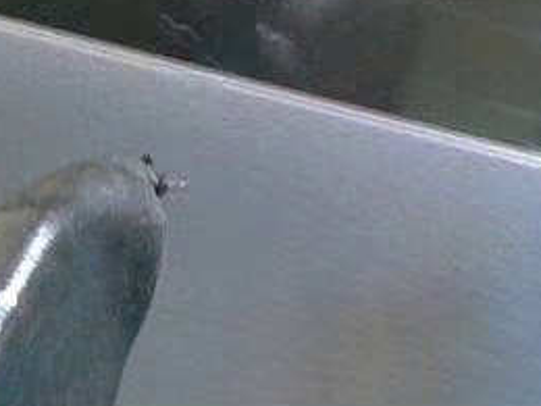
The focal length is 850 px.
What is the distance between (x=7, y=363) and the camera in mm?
68

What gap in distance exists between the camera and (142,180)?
99 millimetres

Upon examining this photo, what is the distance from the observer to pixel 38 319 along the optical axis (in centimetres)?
7.2

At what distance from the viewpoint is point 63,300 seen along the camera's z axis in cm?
7.6

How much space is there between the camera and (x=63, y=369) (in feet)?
0.26

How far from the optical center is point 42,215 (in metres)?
0.08
